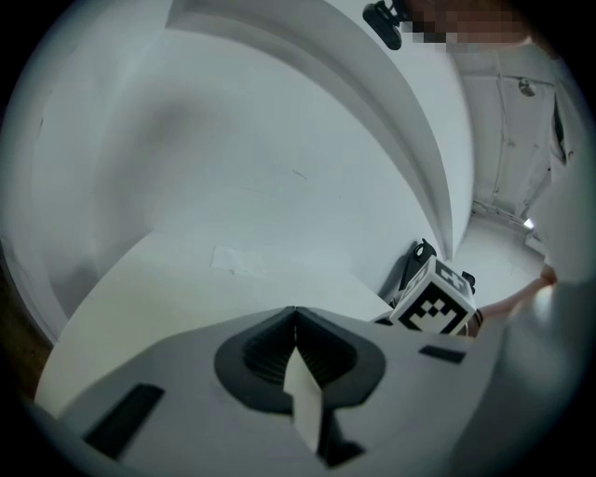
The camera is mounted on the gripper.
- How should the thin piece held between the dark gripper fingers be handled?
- Grip it gently and move it slowly so that it doesn't bend or slip out.
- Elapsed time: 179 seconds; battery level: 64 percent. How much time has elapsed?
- 179 seconds have elapsed.
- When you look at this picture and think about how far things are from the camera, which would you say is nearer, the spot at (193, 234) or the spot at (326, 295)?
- the spot at (193, 234)
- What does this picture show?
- A fisheye view of a gripper holding a thin pale piece near a white surface, with a black-and-white patterned marker block and part of a person's arm off to the right.
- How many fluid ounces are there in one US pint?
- There are 16 US fluid ounces in one US pint.
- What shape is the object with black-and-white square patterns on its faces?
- Roughly a cube
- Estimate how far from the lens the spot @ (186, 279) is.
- 22.4 cm
